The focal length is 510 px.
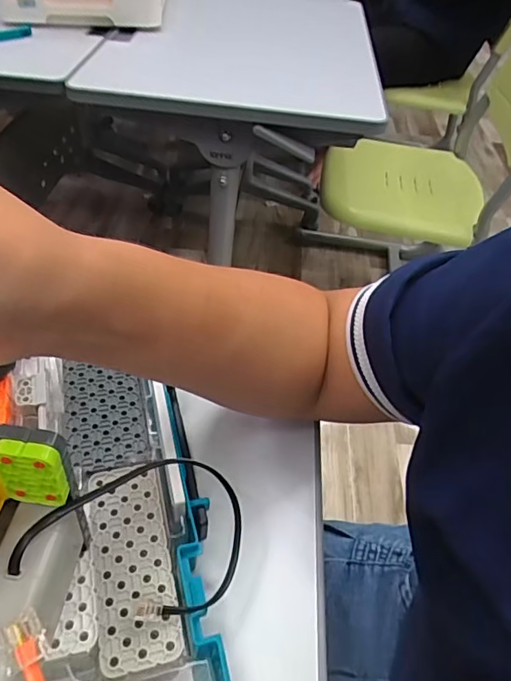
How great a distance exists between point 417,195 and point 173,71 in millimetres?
606

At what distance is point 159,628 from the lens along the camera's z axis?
244mm

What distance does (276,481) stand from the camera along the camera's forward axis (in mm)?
345

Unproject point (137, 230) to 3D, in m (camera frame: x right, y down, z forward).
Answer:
(-0.394, -0.368, 1.669)

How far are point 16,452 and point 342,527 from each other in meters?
0.405

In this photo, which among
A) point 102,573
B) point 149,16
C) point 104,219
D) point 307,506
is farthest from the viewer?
point 104,219

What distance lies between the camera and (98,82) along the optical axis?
3.298 feet

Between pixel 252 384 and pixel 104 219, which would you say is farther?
pixel 104 219

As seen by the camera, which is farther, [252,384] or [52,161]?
[52,161]

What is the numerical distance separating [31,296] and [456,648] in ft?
0.881

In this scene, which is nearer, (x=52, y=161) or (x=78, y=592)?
(x=78, y=592)

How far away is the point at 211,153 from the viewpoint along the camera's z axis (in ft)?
2.709

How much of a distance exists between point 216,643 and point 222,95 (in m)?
1.573

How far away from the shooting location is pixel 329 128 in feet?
2.380

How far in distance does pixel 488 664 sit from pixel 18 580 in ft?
0.699

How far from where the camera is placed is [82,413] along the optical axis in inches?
13.10

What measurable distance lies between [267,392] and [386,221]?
82.1cm

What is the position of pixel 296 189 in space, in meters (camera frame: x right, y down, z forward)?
(0.126, -0.471, 1.578)

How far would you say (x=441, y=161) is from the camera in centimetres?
112.2

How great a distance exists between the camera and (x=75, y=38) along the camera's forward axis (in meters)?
0.878

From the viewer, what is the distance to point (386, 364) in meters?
0.285

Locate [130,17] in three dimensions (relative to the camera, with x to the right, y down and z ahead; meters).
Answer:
(-0.226, -0.584, 0.894)

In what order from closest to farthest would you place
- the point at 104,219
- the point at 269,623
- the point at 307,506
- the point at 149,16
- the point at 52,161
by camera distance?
1. the point at 269,623
2. the point at 307,506
3. the point at 149,16
4. the point at 52,161
5. the point at 104,219
